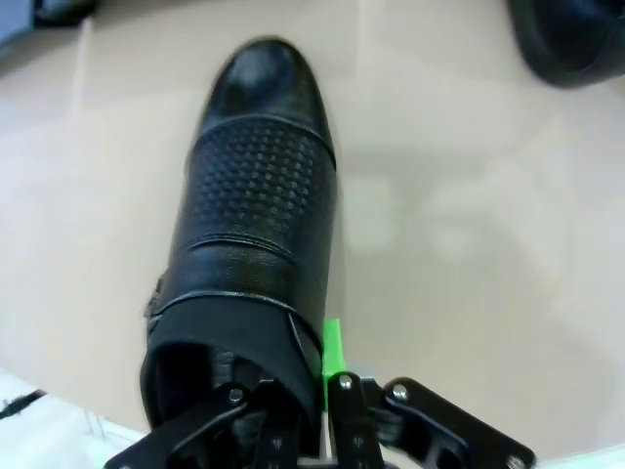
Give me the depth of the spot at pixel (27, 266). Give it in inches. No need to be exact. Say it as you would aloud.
eleven inches
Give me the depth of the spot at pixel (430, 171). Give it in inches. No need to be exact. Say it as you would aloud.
eight inches
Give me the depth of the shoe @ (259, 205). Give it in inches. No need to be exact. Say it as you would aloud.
five inches
